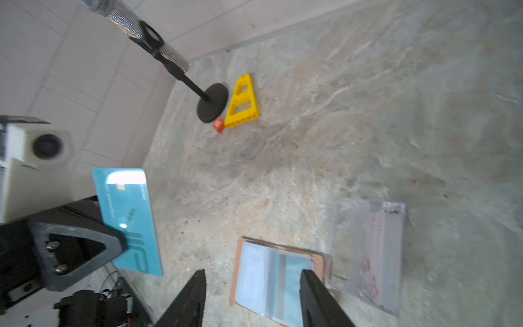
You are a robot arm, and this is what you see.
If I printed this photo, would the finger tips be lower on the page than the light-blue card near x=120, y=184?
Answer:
yes
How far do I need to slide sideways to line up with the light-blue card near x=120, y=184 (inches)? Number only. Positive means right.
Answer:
-4.2
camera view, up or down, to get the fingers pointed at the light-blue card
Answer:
up
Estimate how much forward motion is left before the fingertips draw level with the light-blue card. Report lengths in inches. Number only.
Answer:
2.6
